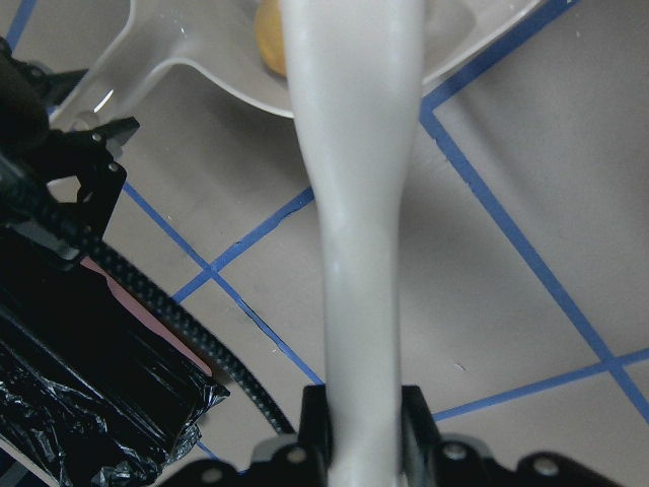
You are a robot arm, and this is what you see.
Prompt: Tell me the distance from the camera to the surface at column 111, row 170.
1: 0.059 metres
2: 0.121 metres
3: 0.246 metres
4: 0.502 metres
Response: 3: 0.246 metres

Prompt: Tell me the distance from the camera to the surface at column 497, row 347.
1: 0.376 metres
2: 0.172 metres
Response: 1: 0.376 metres

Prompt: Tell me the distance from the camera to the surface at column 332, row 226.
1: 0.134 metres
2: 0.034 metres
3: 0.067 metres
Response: 1: 0.134 metres

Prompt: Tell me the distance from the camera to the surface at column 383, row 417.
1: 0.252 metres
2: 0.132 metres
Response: 2: 0.132 metres

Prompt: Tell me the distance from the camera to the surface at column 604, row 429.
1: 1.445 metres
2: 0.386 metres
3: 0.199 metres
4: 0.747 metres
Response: 2: 0.386 metres

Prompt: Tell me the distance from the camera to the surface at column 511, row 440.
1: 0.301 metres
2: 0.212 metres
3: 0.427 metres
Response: 3: 0.427 metres

